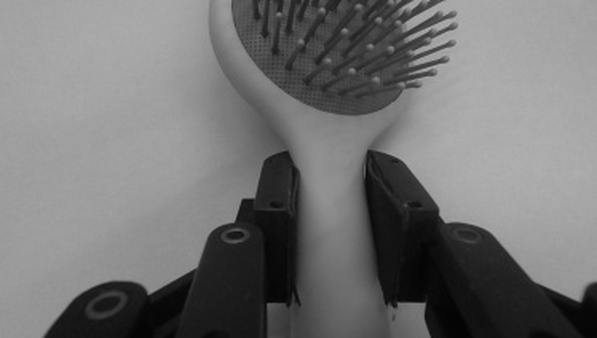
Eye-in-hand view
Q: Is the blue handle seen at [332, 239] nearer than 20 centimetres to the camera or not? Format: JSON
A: {"answer": true}
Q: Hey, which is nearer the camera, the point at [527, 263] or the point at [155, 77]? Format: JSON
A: {"answer": "point at [527, 263]"}
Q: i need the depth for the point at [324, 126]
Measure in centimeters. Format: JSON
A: {"answer_cm": 9.2}
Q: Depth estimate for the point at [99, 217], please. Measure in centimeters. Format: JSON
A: {"answer_cm": 11.5}
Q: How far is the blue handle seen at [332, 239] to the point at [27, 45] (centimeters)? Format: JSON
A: {"answer_cm": 15.3}
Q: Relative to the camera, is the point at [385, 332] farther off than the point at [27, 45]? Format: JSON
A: {"answer": false}
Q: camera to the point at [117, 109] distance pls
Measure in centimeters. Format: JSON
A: {"answer_cm": 13.0}
